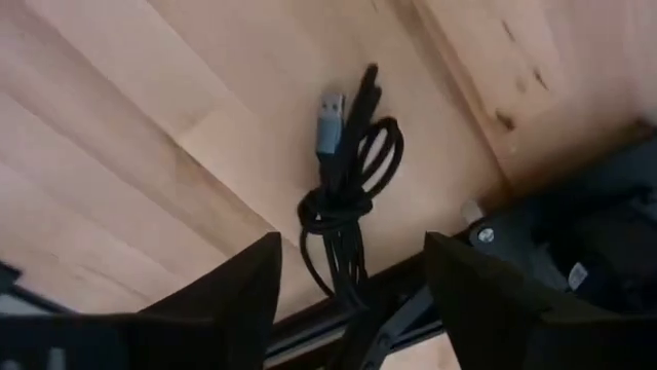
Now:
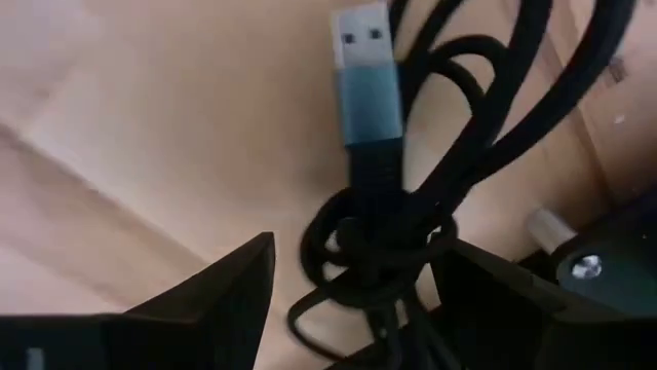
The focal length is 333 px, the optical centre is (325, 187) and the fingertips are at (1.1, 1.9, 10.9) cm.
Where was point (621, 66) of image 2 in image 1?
[511, 121]
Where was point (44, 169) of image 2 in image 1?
[185, 158]
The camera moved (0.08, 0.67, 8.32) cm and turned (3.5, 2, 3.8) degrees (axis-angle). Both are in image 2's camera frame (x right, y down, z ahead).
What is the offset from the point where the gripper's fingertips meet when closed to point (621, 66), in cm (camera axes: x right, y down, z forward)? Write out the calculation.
Match in image 1: (511, 121)
Lens distortion: small
With the camera's turn undone = (511, 121) rotated by (-3.5, -2, -3.8) degrees = (490, 132)
Shift in x = 490 - 621 = -131 px
Pixels from centre = 490 - 325 = 165 px
Depth = (focal length * move right - pixels from centre * move ahead) / shift = (333 * 0.08 - 165 * 8.32) / (-131) = (26.64 - 1372.8) / (-131) = -1346.16 / (-131) = 10.3 cm
Right of the camera = (x - centre x) * depth / focal length = (621 - 325) * 10.3 / 333 = 9.2 cm
Down from the camera = (y - centre y) * depth / focal length = (66 - 187) * 10.3 / 333 = -3.7 cm
From the fingertips = (right, down, depth) - fingertips = (9.2, -3.7, 10.3) - (1.1, 1.9, 10.9) = (8.1, -5.6, -0.6) cm
Would closing now pinch that exact spot? no
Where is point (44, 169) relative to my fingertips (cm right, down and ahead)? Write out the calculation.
Match in image 1: (185, 158)
Lens distortion: small
With the camera's turn undone = (185, 158) rotated by (-3.5, -2, -3.8) degrees = (171, 188)
Shift in x = 171 - 44 = 127 px
Pixels from centre = 171 - 325 = -154 px
Depth = (focal length * move right - pixels from centre * move ahead) / shift = (333 * 0.08 - (-154) * 8.32) / 127 = (26.64 - (-1281.28)) / 127 = 1307.92 / 127 = 10.3 cm
Right of the camera = (x - centre x) * depth / focal length = (44 - 325) * 10.3 / 333 = -8.7 cm
Down from the camera = (y - centre y) * depth / focal length = (169 - 187) * 10.3 / 333 = -0.6 cm
From the fingertips = (right, down, depth) - fingertips = (-8.7, -0.6, 10.3) - (1.1, 1.9, 10.9) = (-9.8, -2.5, -0.6) cm
Would closing now pinch that exact spot? no
